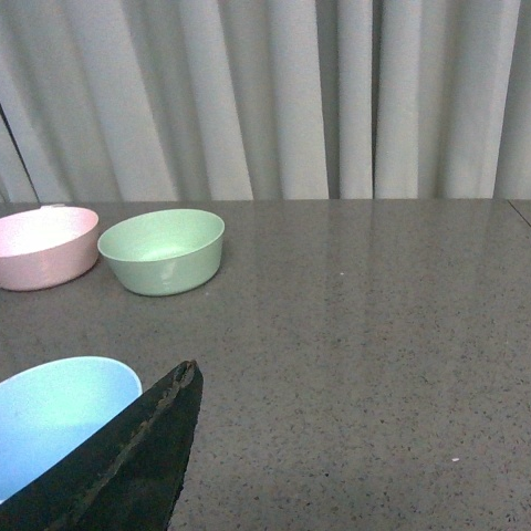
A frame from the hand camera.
Query: The blue cup: how far in front of the fingers, along the direction the hand points?
Result: ~73mm.
Query: Lining up with the blue cup — what's the left/right and up/down move for the gripper?
Result: 154mm to the left and 100mm down.
